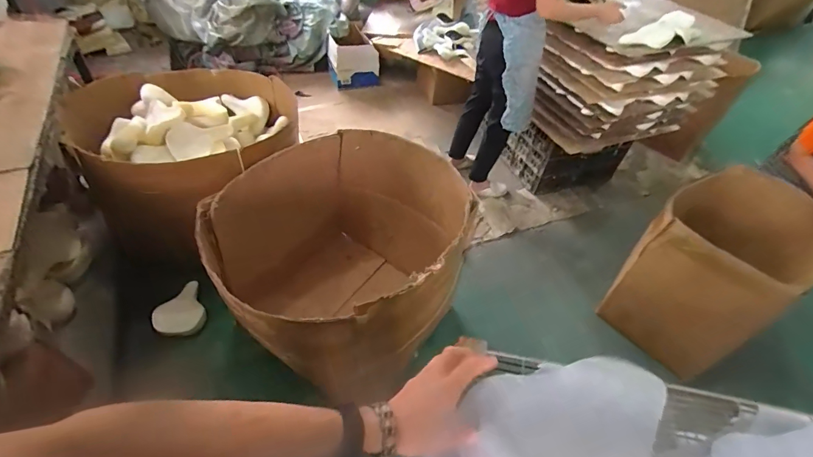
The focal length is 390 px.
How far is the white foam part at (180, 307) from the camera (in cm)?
157.9
